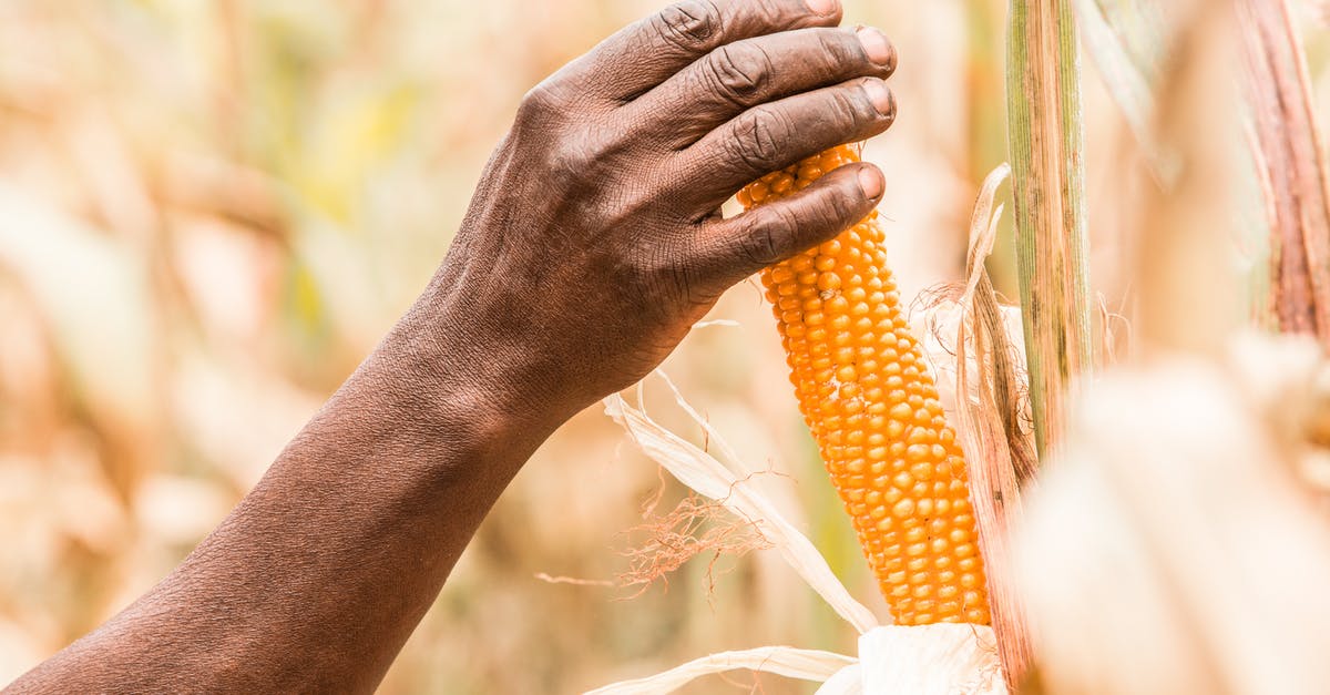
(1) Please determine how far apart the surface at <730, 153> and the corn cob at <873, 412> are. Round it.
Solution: approximately 10 cm
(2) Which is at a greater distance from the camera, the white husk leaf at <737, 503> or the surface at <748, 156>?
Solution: the white husk leaf at <737, 503>
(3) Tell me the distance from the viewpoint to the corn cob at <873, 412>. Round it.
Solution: approximately 47 cm
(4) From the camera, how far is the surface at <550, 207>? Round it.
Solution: approximately 50 cm
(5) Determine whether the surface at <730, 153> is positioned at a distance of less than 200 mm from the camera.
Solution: no
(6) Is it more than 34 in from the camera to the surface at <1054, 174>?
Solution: no
